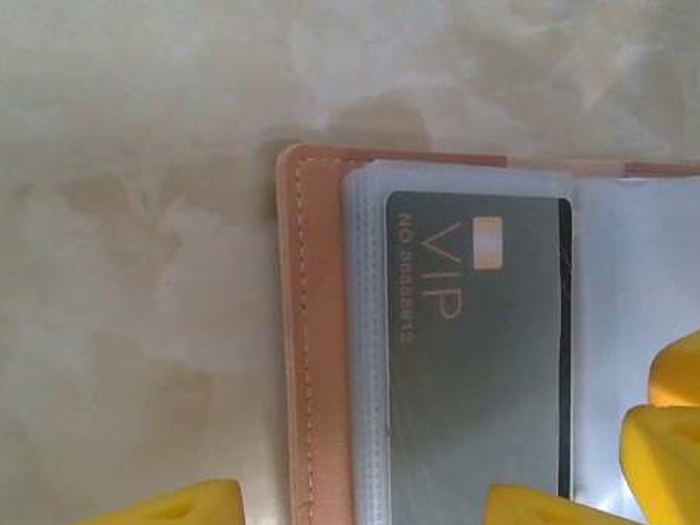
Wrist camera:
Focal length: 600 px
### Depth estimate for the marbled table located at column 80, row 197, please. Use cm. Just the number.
10.1

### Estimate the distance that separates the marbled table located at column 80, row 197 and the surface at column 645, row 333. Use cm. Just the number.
13.5

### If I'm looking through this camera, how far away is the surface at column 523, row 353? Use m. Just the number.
0.132

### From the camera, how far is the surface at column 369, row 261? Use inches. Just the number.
4.5

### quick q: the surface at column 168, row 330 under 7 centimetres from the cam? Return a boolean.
false

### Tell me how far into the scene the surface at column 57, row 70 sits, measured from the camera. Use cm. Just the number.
10.0

